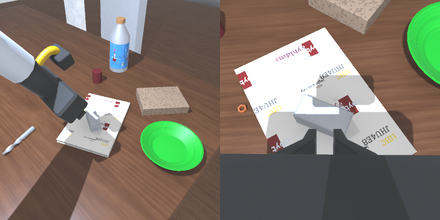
Quick one: depth of the book at pixel (321, 80)? Roughly is fine.
Answer:
roughly 23cm
Between the block at pixel (322, 115) and the book at pixel (321, 80), how far is it? Roughly is fine.
Answer:
roughly 6cm
Distance of the nut at pixel (241, 107) from the lens? Roughly is fine.
Answer:
roughly 22cm
distance camera pixel (269, 140)
Roughly is fine.
Answer:
roughly 20cm
I need to know which of pixel (265, 145) and pixel (324, 124) is farther from the camera.
Answer:
pixel (265, 145)
